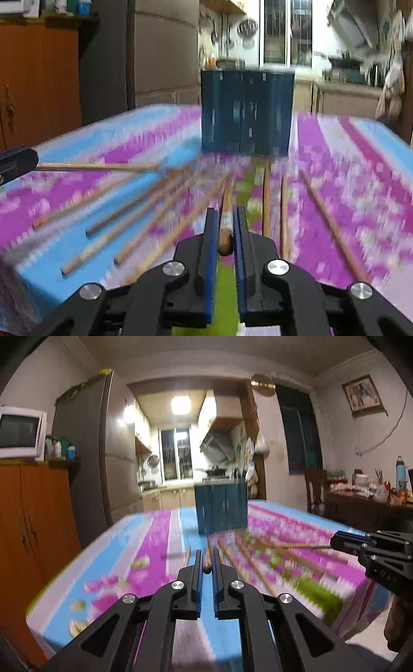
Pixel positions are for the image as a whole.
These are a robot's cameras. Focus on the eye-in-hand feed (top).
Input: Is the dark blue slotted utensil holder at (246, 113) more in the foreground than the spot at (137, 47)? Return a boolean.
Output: True
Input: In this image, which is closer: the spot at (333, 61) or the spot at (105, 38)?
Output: The spot at (105, 38)
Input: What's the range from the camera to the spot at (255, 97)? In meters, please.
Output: 0.378 metres
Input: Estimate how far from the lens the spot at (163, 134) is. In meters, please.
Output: 0.557 metres
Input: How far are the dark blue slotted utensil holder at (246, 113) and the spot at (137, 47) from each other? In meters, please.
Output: 0.795 metres
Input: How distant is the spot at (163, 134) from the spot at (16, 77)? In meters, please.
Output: 0.659 metres
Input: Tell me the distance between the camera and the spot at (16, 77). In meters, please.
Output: 0.733 metres
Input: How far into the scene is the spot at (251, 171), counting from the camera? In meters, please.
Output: 0.363 metres
